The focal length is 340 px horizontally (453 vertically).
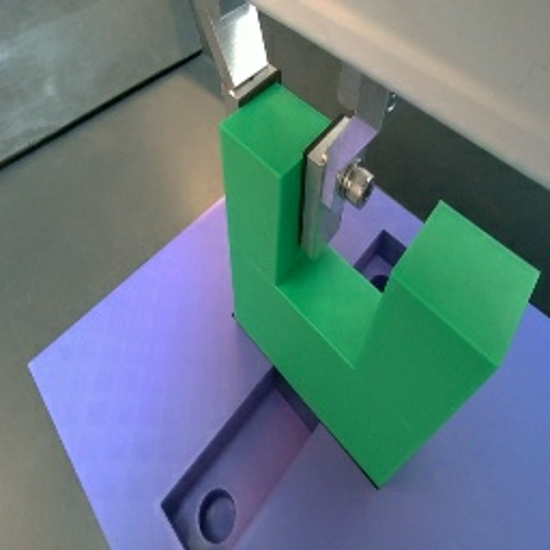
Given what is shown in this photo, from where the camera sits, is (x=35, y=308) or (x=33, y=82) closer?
(x=35, y=308)

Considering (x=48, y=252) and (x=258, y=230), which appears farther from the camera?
(x=48, y=252)

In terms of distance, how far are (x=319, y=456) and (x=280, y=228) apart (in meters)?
0.09

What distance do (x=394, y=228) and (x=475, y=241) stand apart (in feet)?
0.43

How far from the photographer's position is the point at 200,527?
0.17 meters

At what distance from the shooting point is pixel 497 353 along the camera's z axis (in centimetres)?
8.5

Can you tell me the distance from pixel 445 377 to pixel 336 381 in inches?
2.18

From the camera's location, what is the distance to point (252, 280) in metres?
0.16

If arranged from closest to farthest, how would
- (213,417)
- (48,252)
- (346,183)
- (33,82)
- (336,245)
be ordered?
(346,183)
(213,417)
(336,245)
(48,252)
(33,82)

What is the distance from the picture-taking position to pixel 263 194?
124mm

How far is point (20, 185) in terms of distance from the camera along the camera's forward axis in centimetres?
33.3

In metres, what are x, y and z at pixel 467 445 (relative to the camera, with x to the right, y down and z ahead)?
(0.098, 0.063, 0.163)

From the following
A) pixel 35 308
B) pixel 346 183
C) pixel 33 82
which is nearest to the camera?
pixel 346 183

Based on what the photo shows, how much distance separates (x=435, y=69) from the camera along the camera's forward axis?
6.3cm

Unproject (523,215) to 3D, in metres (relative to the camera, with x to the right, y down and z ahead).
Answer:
(0.191, -0.033, 0.249)

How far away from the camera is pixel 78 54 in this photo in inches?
14.86

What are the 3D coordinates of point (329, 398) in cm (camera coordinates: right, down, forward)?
(2.9, 4.4, 15.9)

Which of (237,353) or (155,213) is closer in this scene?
(237,353)

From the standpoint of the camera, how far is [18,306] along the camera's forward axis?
26.7 centimetres

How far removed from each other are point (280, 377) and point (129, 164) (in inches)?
9.96

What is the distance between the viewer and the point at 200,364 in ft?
0.61

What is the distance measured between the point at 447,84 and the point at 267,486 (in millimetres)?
161

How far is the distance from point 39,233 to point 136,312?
0.564 feet
